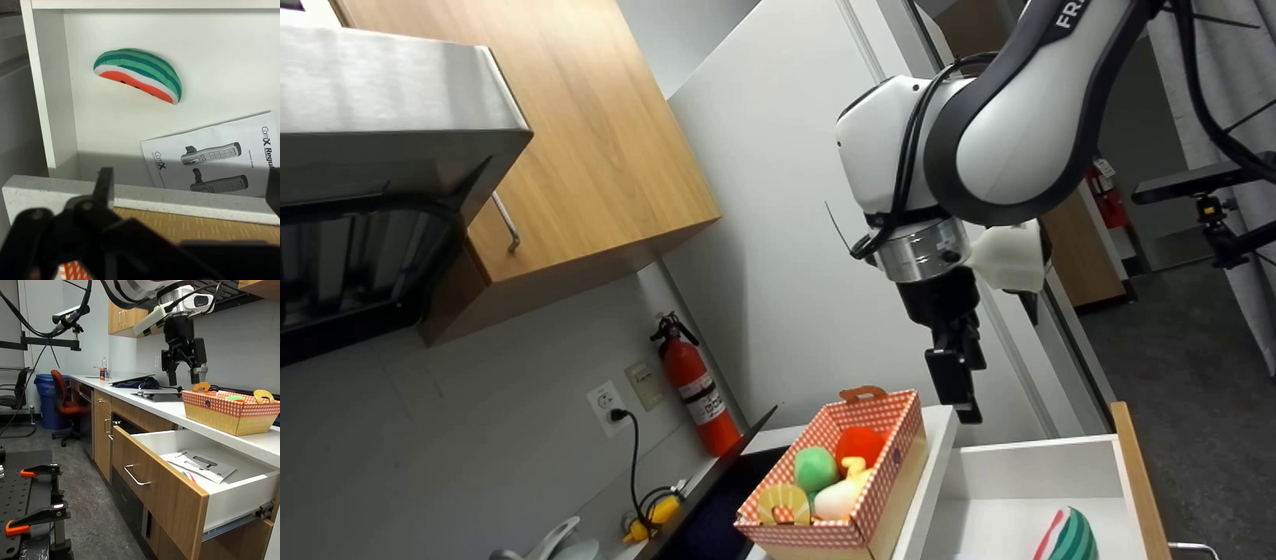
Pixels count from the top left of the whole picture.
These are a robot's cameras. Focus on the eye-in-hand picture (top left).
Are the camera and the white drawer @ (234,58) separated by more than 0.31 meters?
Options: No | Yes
Yes
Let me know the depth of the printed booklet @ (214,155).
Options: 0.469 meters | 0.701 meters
0.469 meters
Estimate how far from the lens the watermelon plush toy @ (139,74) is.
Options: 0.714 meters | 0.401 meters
0.401 meters
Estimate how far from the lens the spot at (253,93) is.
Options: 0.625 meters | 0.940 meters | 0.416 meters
0.416 meters
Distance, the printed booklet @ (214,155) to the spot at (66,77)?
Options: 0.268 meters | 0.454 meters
0.268 meters
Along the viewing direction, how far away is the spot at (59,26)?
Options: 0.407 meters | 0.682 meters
0.407 meters
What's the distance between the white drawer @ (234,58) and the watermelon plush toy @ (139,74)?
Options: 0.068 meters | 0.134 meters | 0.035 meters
0.134 meters
